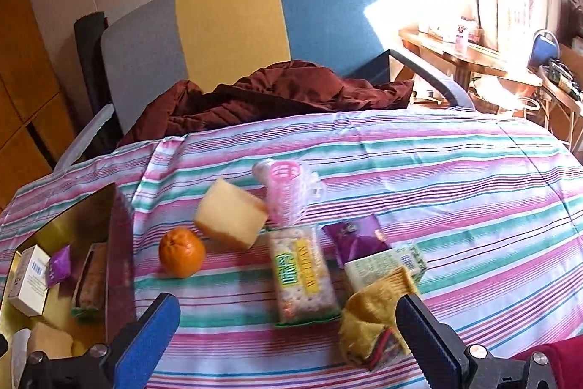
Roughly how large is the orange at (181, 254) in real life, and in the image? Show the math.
Physical size ~ 4.9 cm
Edges: (167, 231), (194, 274)
Apparent size = sqrt((194 - 167)**2 + (274 - 231)**2) = 51 px
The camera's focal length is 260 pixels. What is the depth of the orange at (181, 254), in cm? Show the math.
Depth = focal length * physical size / apparent size = 260 * 4.9 / 51 = 25.0 cm
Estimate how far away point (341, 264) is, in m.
0.23
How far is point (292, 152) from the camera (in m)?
0.37
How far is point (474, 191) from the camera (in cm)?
28.1
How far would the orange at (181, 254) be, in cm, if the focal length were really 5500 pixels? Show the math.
Depth = focal length * physical size / apparent size = 5500 * 4.9 / 51 = 528.4 cm
